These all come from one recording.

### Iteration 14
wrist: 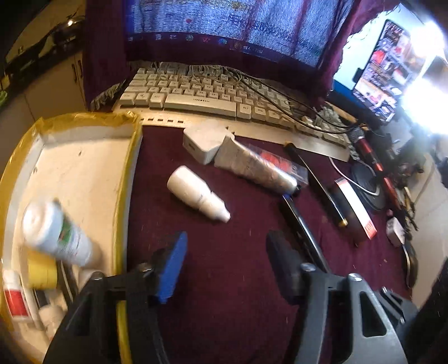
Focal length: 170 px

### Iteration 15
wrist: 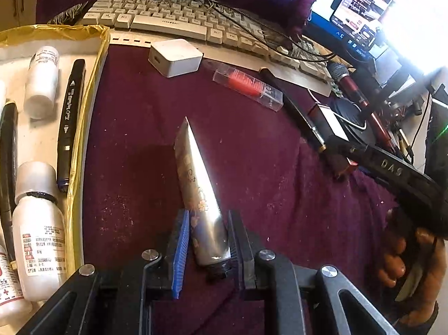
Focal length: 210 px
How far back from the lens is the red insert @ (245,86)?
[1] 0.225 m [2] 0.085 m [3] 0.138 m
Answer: [1]
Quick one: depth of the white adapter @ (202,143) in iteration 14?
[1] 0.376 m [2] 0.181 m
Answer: [2]
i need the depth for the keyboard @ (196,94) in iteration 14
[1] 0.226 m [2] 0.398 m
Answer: [1]
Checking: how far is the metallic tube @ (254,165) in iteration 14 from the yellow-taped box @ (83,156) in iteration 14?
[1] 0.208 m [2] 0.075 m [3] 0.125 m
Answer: [1]
